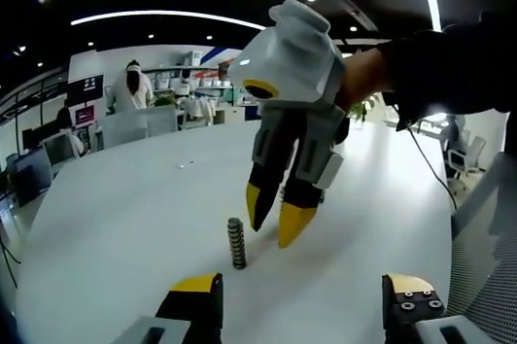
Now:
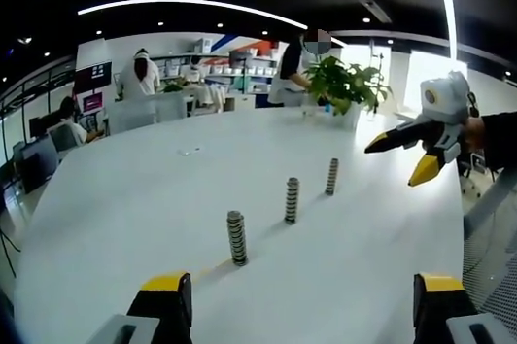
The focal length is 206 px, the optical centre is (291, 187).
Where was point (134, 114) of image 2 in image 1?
[127, 127]
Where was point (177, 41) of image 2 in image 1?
[167, 53]
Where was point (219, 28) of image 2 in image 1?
[208, 40]
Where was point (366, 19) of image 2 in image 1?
[353, 28]
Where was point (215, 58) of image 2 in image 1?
[204, 71]
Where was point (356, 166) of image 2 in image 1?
[346, 173]
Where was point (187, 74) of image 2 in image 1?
[177, 87]
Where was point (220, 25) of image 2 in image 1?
[209, 38]
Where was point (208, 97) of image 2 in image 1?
[198, 110]
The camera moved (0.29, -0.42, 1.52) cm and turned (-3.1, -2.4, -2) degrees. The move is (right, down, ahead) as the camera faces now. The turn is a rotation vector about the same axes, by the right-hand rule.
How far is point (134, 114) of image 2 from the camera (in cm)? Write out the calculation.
Match in image 1: (127, 127)
Lens distortion: too large to triangulate
Depth by eye: about 76.9 cm
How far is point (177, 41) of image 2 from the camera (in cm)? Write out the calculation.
Match in image 1: (167, 53)
Lens distortion: too large to triangulate
Depth by eye: about 291.0 cm
